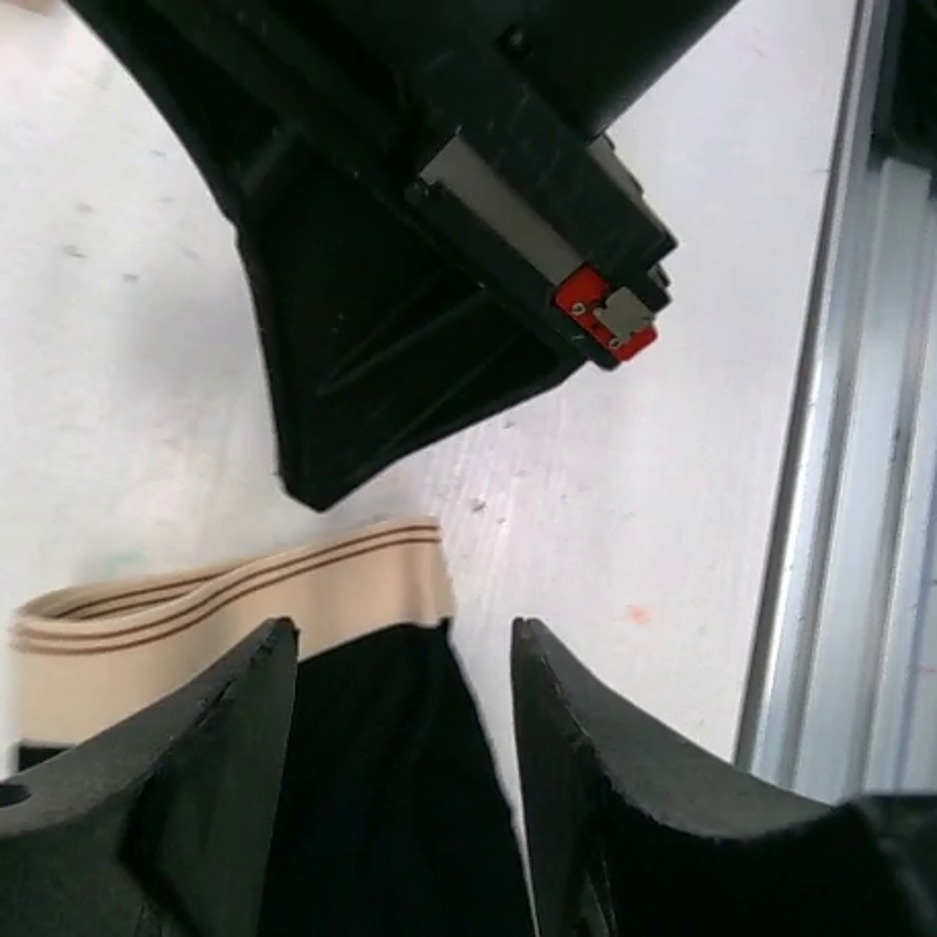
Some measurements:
lateral correction for the tan waistband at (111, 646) ... Left.
forward gap from the gripper tips along the approach axis to the tan waistband ... 4.1 centimeters.
